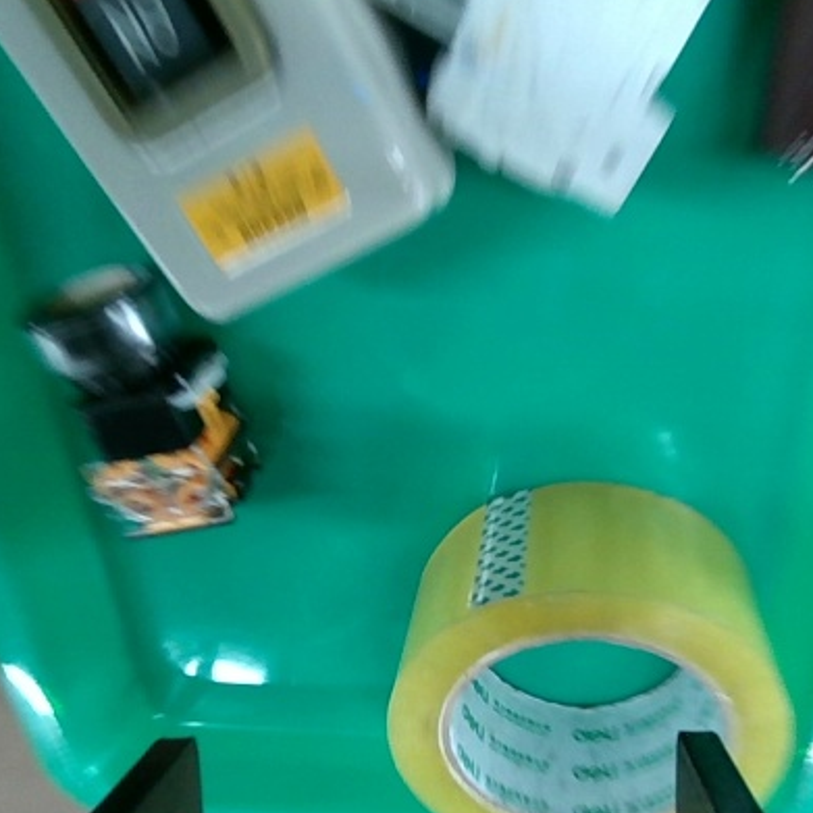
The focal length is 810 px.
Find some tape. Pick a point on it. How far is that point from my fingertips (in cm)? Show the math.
Where the fingertips would meet: pixel (442, 750), depth ≈ 16.4 cm
Tape: pixel (591, 666), depth ≈ 27.0 cm
Forward = object depth − fingertip depth = 27.0 − 16.4 = 10.6 cm
Right of the fingertips ≈ 4.3 cm
Down from the fingertips ≈ 1.2 cm
Total distance = √(forward² + right² + down²) = √(10.6² + 4.3² + 1.2²) = 11.5 cm
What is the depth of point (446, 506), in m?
0.24
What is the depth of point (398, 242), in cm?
20.0
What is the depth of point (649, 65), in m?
0.15
